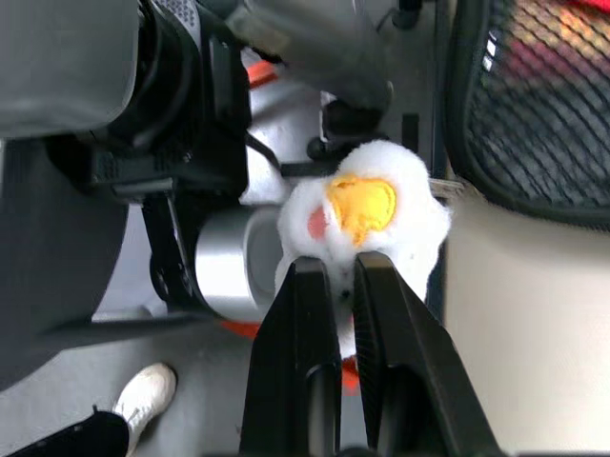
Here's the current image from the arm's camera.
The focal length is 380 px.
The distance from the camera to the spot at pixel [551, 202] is 15.8 centimeters.
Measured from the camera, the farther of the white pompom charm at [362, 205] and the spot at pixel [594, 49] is the spot at pixel [594, 49].
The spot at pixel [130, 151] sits 20.6 centimeters from the camera.
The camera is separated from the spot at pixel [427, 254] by 10.5 centimeters.
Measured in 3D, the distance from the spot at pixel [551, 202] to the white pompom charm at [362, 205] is 11.0 centimeters.
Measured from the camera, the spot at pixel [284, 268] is 10.2 centimeters away.
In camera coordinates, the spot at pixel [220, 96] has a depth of 22.1 centimeters.
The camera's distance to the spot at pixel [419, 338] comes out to 6.6 centimeters.
